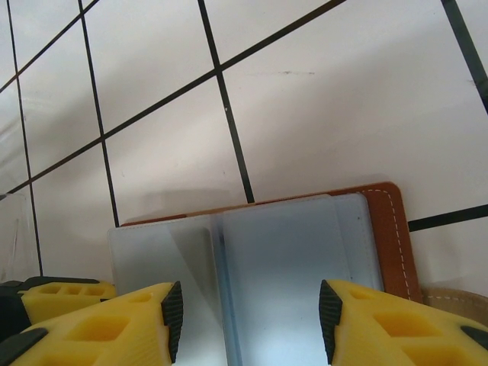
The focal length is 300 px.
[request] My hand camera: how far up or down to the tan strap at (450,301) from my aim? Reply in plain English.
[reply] You need 1.2 cm down.
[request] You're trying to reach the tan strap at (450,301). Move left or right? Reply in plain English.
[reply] The answer is right.
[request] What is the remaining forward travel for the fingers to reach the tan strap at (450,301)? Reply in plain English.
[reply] I'd say 0.9 cm.
